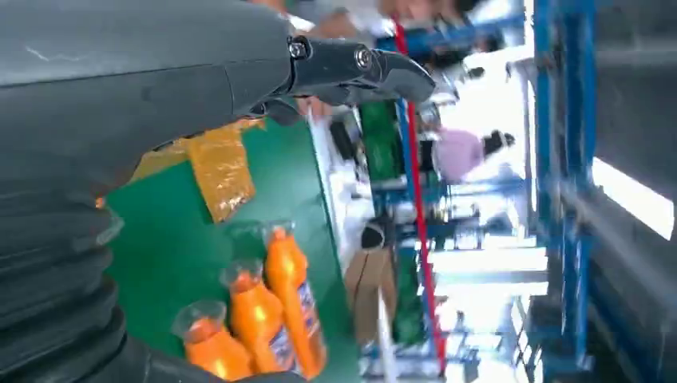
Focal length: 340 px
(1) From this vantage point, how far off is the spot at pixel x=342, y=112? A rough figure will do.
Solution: approx. 1.03 metres
